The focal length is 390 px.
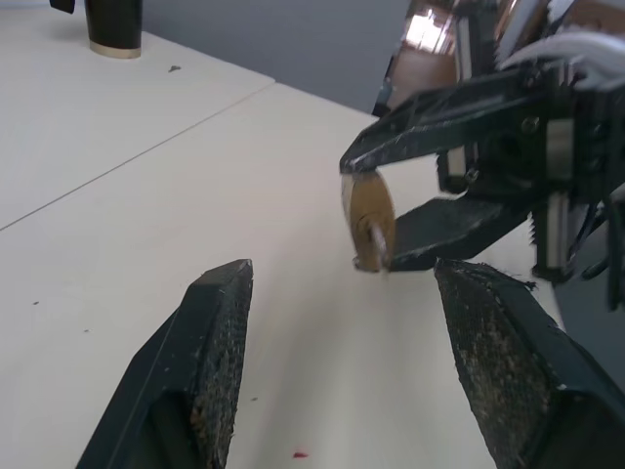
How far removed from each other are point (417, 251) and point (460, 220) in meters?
0.027

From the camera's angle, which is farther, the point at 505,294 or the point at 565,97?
the point at 565,97

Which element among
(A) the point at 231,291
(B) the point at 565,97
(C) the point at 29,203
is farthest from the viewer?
(C) the point at 29,203

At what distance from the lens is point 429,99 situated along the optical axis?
107 mm

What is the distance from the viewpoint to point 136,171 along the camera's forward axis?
337 mm

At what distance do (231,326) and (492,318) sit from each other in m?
0.051

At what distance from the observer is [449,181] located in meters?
0.153

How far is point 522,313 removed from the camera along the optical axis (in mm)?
68

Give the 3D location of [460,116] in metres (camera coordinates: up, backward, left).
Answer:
(0.033, -0.106, -0.041)

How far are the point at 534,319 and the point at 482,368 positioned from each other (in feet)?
0.051

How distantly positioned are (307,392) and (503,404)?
15.5cm

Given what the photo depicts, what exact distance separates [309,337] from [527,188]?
153mm

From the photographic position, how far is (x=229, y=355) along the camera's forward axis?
7.5 cm

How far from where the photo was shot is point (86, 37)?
587 mm

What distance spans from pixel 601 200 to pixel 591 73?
3.9 cm

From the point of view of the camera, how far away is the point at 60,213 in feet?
0.897

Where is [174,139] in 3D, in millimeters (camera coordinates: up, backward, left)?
(100, -399, 144)

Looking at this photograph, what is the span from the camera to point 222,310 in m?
0.073

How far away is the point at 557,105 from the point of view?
0.113m

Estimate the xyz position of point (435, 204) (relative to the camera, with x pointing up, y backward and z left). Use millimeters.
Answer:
(11, -138, -44)

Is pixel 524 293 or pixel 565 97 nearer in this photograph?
pixel 524 293

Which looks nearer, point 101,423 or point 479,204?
point 101,423

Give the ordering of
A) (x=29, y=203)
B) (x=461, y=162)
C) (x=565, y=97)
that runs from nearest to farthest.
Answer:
(x=565, y=97)
(x=461, y=162)
(x=29, y=203)
